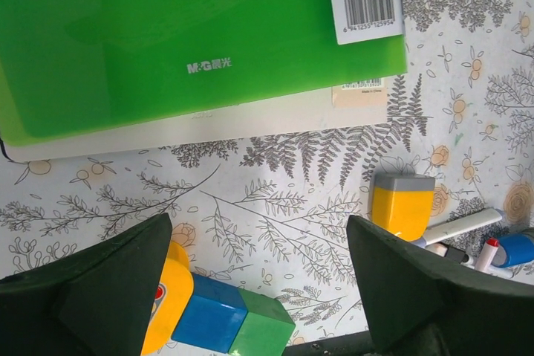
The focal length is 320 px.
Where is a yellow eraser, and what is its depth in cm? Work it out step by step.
Location: (403, 192)
Endpoints: (373, 204), (430, 209)
Apparent size = √((430 − 373)² + (209 − 204)²) = 57 px
Actual size ≈ 4.4 cm
Depth = focal length × actual size / apparent size = 320 × 4.4 / 57 = 24.7 cm
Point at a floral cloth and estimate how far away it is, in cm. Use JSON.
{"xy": [259, 196], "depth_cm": 22.6}
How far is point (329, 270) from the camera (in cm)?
25.6
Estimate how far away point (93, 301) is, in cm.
8.2
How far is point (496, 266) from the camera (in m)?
0.292
